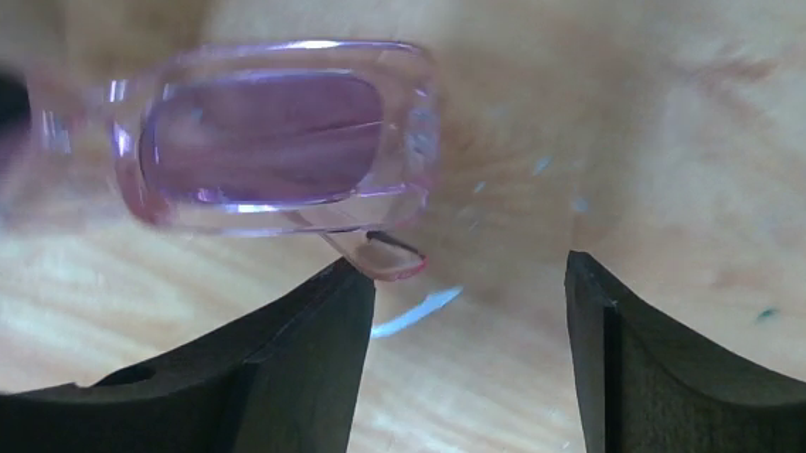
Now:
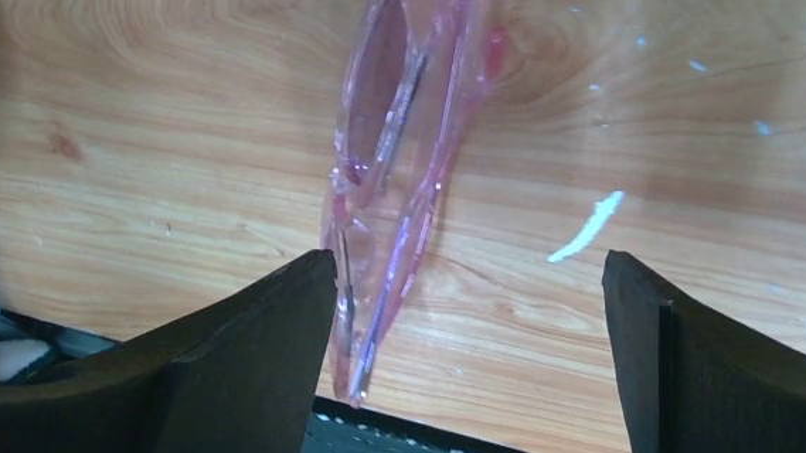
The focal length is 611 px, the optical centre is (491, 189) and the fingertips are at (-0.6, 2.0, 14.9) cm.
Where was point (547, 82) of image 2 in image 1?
[443, 163]
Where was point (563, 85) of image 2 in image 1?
[455, 174]
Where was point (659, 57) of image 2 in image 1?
[549, 184]
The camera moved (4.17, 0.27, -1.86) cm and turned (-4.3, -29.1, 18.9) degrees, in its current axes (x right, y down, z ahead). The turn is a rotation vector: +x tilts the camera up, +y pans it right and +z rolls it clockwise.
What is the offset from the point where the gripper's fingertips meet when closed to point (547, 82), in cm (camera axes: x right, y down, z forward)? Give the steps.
Same point in image 1: (443, 163)
Lens distortion: small
Without the rotation = (443, 163) rotated by (4.3, 29.1, -18.9) degrees = (750, 76)
Shift in x = 750 − 547 = 203 px
Pixels from centre = 750 − 491 = 259 px
Depth = (focal length × move right − pixels from centre × move ahead) / shift = (611 × 4.17 − 259 × (-1.86)) / 203 = (2547.87 − (-481.74)) / 203 = 3029.61 / 203 = 14.9 cm
Right of the camera = (x − centre x) × depth / focal length = (547 − 491) × 14.9 / 611 = 1.4 cm
Down from the camera = (y − centre y) × depth / focal length = (82 − 189) × 14.9 / 611 = -2.6 cm
Offset = (right, down, depth) − fingertips = (1.4, -2.6, 14.9) − (-0.6, 2.0, 14.9) = (2.0, -4.6, 0.0) cm
Would closing now pinch that exact spot? no
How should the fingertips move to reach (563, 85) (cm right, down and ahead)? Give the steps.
Same point in image 1: (455, 174)
Lens distortion: small
Without the rotation = (455, 174) rotated by (4.3, 29.1, -18.9) degrees = (768, 82)
Shift in x = 768 − 563 = 205 px
Pixels from centre = 768 − 491 = 277 px
Depth = (focal length × move right − pixels from centre × move ahead) / shift = (611 × 4.17 − 277 × (-1.86)) / 205 = (2547.87 − (-515.22)) / 205 = 3063.09 / 205 = 14.9 cm
Right of the camera = (x − centre x) × depth / focal length = (563 − 491) × 14.9 / 611 = 1.8 cm
Down from the camera = (y − centre y) × depth / focal length = (85 − 189) × 14.9 / 611 = -2.5 cm
Offset = (right, down, depth) − fingertips = (1.8, -2.5, 14.9) − (-0.6, 2.0, 14.9) = (2.4, -4.5, 0.0) cm
Would closing now pinch that exact spot? no
